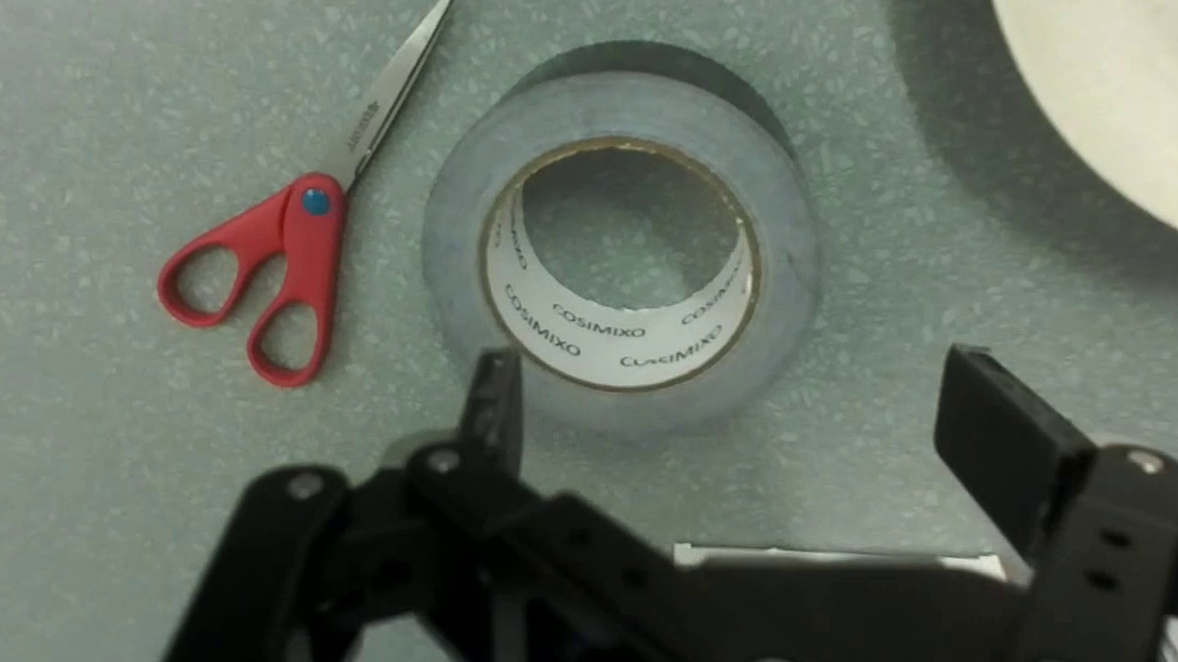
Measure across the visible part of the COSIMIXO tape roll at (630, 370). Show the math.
Actual size ~ 11.2 cm
Edge pixels: (434, 300), (800, 183)
Size in pixels = sqrt((800 - 434)**2 + (300 - 183)**2) = 384 px
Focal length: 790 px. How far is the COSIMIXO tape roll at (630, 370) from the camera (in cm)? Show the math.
Distance from the camera = focal length * actual size / size in pixels = 790 * 11.2 / 384 = 23.0 cm
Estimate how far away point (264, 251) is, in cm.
29.4
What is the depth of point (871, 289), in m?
0.28
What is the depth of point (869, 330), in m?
0.28
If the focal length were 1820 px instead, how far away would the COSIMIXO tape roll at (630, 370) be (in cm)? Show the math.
Distance from the camera = focal length * actual size / size in pixels = 1820 * 11.2 / 384 = 53.1 cm
